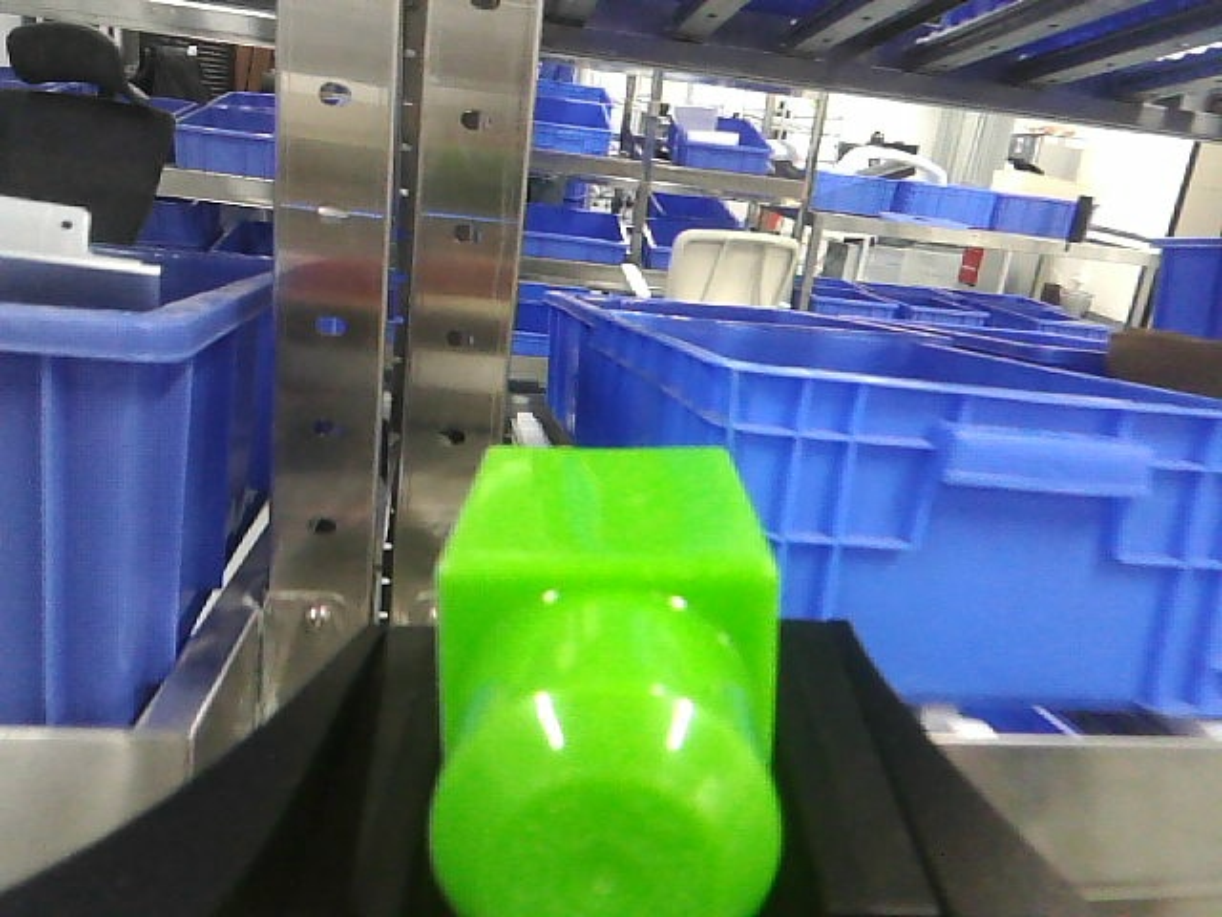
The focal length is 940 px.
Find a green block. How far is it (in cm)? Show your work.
Location: (608, 574)
Endpoints: (442, 682), (774, 682)
Apparent size = 774 - 442 = 332 px
Real size ≈ 3.2 cm
Depth = focal length × real size / apparent size = 940 × 3.2 / 332 = 9.1 cm
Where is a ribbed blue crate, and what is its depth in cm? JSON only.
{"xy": [138, 411], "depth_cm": 32.9}
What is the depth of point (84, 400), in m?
0.32
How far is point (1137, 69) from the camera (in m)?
1.21
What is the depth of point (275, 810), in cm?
7.8
